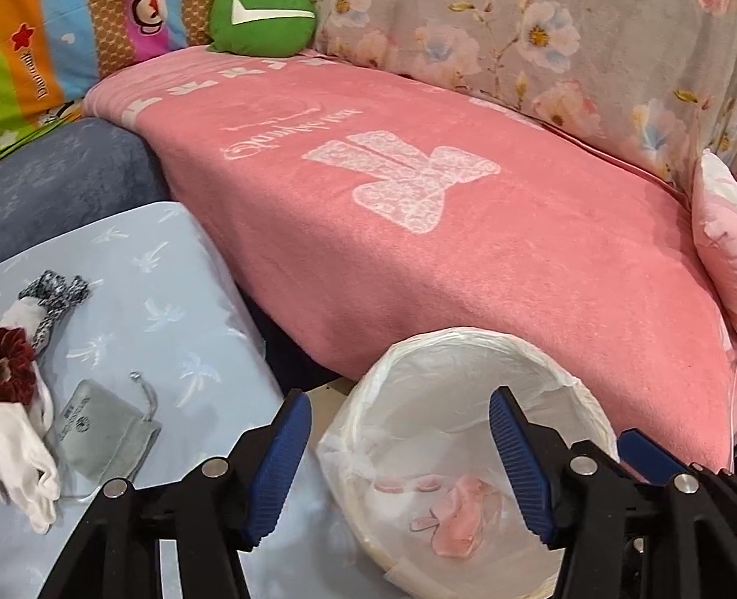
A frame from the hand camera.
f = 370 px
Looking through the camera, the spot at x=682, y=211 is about 601 mm away.
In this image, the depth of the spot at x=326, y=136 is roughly 530 mm.
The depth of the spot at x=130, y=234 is 392 mm.
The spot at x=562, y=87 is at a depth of 680 mm.
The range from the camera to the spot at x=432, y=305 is 373 mm.
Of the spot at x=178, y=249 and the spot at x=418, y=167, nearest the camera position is the spot at x=178, y=249.
